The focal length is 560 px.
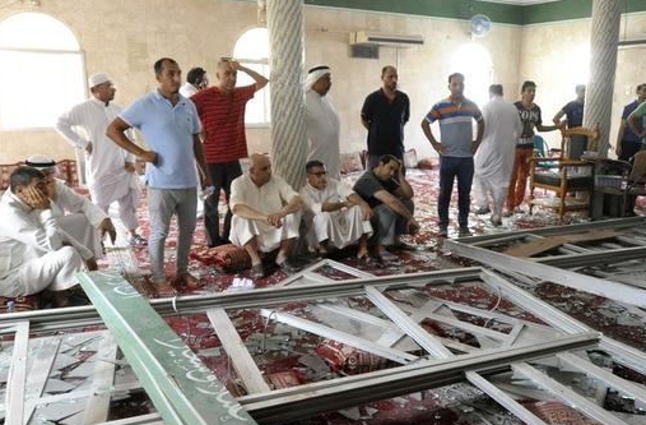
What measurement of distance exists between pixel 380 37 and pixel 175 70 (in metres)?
8.94

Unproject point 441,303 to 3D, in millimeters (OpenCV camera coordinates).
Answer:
(738, 566, 3534)

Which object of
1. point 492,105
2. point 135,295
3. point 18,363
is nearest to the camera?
point 18,363

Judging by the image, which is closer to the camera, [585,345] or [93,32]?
[585,345]

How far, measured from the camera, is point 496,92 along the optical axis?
703 centimetres

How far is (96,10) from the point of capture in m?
9.55

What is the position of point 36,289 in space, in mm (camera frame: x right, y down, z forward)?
(-1949, 519, 3721)

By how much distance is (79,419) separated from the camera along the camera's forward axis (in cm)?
237

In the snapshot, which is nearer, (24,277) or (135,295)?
(135,295)

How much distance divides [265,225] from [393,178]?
54.1 inches

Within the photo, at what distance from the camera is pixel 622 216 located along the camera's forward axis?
23.6 ft

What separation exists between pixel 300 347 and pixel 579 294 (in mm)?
2342

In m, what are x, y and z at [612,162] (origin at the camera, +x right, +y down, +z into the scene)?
(3.61, -0.62, 7.21)

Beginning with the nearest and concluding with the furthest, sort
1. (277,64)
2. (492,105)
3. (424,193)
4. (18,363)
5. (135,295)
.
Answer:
(18,363), (135,295), (277,64), (492,105), (424,193)

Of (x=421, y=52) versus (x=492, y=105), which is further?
(x=421, y=52)

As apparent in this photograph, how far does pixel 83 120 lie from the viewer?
5.58m

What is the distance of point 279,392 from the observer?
6.86ft

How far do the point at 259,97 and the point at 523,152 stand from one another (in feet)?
19.4

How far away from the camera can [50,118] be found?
9.74 metres

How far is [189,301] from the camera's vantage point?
3.00m

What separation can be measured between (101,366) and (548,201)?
752cm

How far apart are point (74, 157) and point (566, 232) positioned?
26.5 feet

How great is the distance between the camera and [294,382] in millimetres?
2683
